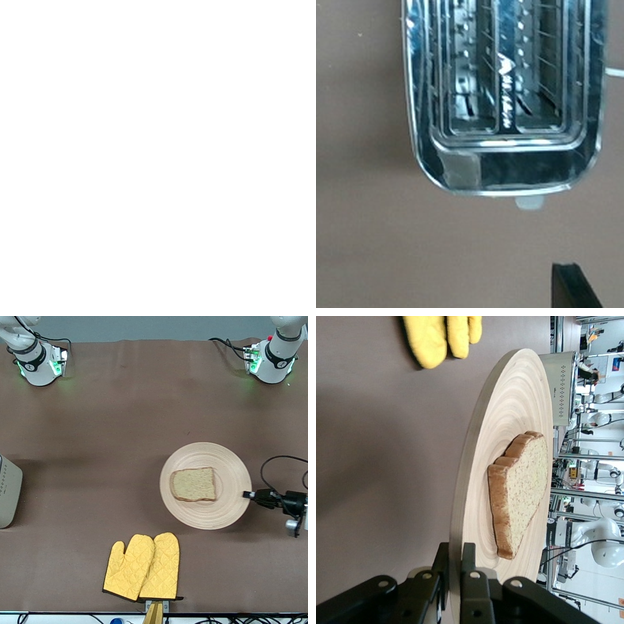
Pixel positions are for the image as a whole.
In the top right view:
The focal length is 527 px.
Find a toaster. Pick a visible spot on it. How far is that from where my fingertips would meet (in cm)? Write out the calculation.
Where the fingertips would meet: pixel (397, 274), depth ≈ 16.4 cm
Toaster: pixel (506, 48), depth ≈ 40.2 cm
Forward = object depth − fingertip depth = 40.2 − 16.4 = 23.8 cm
Right of the fingertips ≈ 6.8 cm
Down from the fingertips ≈ -8.7 cm
Straight-line distance = √(forward² + right² + down²) = √(23.8² + 6.8² + (-8.7)²) = 26.2 cm
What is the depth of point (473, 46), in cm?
46.1
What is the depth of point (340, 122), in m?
0.598
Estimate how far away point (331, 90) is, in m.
0.592
